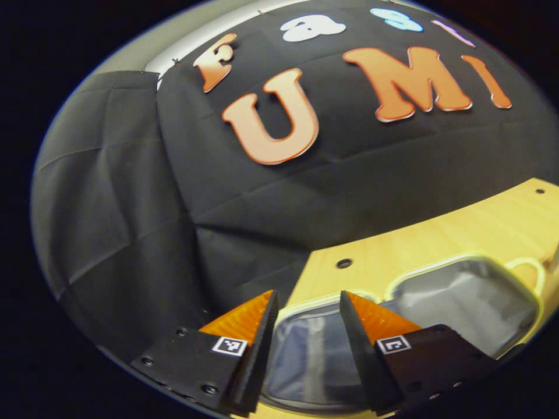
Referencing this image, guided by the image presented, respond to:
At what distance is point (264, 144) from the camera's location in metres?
0.589

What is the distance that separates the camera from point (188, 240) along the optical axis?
2.405ft

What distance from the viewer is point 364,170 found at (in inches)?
20.94

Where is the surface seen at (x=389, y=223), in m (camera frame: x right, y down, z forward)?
(0.388, 0.055, 0.574)

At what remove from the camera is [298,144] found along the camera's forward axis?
1.817 ft

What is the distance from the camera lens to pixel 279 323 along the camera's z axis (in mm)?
319

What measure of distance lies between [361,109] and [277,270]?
799 mm

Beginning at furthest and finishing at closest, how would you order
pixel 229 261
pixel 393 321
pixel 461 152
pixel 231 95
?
pixel 229 261, pixel 231 95, pixel 461 152, pixel 393 321

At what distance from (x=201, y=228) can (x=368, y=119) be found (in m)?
0.808

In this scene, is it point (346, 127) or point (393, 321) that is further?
point (346, 127)

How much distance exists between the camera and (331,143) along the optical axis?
529 mm

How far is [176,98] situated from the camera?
62.6 centimetres

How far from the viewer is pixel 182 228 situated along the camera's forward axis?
722 mm

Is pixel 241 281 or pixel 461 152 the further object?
pixel 241 281

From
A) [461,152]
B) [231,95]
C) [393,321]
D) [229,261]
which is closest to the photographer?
[393,321]

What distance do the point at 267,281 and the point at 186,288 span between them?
0.381m

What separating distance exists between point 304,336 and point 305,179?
51.7cm

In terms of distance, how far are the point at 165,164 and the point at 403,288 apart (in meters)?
0.965

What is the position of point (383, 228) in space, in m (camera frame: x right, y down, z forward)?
(0.370, 0.078, 0.590)

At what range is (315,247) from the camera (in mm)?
723

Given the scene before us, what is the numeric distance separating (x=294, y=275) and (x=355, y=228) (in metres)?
0.374

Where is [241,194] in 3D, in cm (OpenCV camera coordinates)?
(-14.6, -6.6, 69.7)

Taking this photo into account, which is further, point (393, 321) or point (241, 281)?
point (241, 281)
